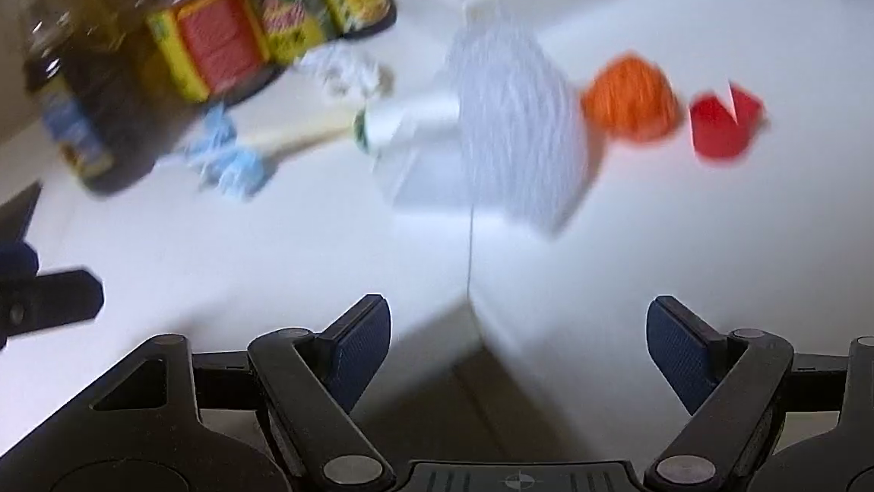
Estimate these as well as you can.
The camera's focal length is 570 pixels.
> Should the camera swing left or right to carry the orange ball away from the centre of the view?
a) right
b) left
b)
> If the robot was trying to centre the orange ball, did its aim overshoot to the right?
a) yes
b) no
b)
